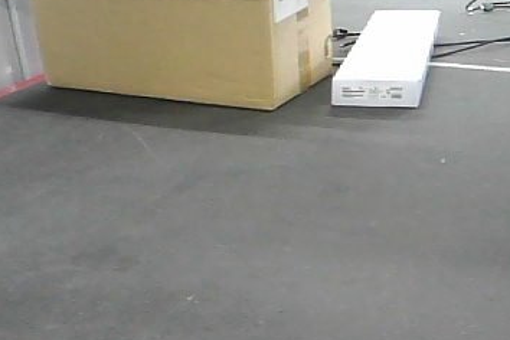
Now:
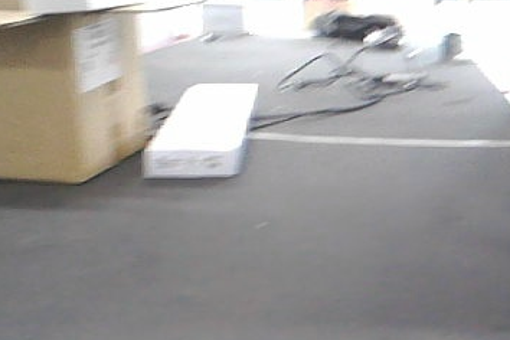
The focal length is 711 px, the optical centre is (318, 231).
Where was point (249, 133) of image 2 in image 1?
[433, 61]
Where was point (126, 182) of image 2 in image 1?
[313, 110]
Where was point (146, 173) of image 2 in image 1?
[332, 102]
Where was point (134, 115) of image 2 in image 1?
[321, 43]
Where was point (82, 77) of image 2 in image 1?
[276, 6]
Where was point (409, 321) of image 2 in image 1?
out of view
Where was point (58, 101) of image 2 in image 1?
[256, 30]
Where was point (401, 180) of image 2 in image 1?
out of view
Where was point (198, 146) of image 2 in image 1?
[384, 76]
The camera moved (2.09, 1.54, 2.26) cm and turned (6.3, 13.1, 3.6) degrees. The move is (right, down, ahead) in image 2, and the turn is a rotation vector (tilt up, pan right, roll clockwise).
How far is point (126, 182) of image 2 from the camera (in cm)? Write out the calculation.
In image 1: (313, 110)
Lens distortion: small
Corrected for the turn = (313, 110) rotated by (-6.3, -13.1, -3.6) degrees = (143, 193)
Disparity in x = 143 - 126 = 17 px
Pixels from centre = 143 - 318 = -175 px
Depth = (focal length * move right - pixels from centre * move ahead) / disparity = (711 * 2.09 - (-175) * 2.26) / 17 = (1485.99 - (-395.5)) / 17 = 1881.49 / 17 = 110.7 cm
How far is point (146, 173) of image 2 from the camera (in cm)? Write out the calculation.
In image 1: (332, 102)
Lens distortion: small
Corrected for the turn = (332, 102) rotated by (-6.3, -13.1, -3.6) degrees = (162, 184)
Disparity in x = 162 - 146 = 16 px
Pixels from centre = 162 - 318 = -156 px
Depth = (focal length * move right - pixels from centre * move ahead) / disparity = (711 * 2.09 - (-156) * 2.26) / 16 = (1485.99 - (-352.56)) / 16 = 1838.55 / 16 = 114.9 cm
